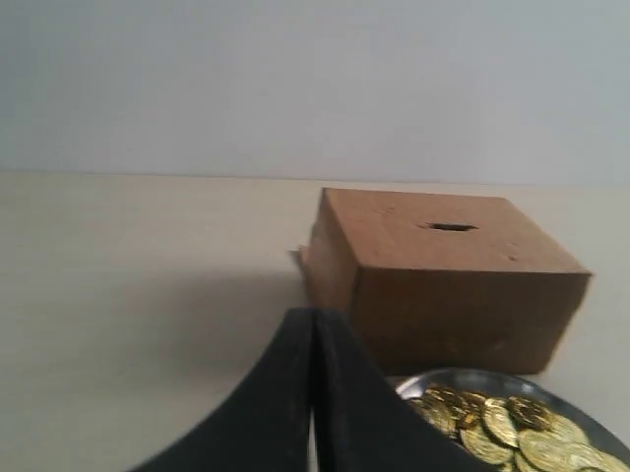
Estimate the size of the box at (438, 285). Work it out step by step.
True size ≈ 23.4 cm
Opposite edges: (305, 278), (584, 293)
Size in the image = √((584 - 305)² + (293 - 278)²) = 279 px
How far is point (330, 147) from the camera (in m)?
0.71
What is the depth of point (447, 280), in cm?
35.4
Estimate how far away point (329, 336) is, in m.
0.10
